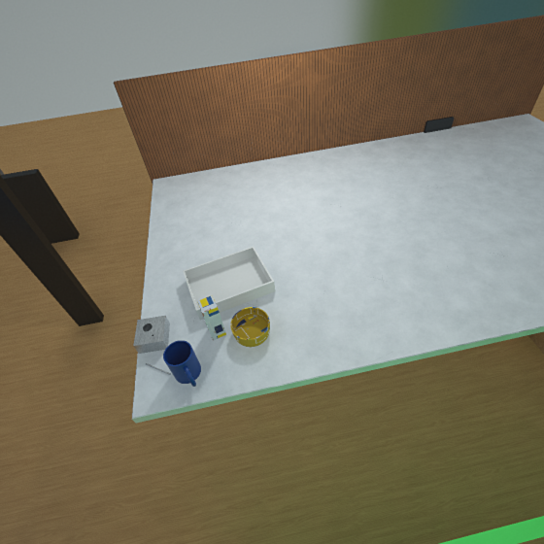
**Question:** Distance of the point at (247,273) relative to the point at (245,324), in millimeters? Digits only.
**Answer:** 191

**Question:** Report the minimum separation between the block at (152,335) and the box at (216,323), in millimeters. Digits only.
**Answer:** 107

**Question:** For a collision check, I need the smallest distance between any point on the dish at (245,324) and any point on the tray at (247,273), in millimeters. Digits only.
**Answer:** 49

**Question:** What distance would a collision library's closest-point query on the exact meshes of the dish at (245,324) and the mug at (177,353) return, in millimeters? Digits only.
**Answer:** 105

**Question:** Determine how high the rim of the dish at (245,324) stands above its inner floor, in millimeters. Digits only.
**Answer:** 36

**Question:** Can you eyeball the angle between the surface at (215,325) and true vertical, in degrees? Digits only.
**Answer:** 0

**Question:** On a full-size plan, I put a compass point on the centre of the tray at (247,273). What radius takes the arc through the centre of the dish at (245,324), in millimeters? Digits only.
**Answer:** 183

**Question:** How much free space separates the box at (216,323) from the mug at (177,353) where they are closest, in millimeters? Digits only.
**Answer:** 66

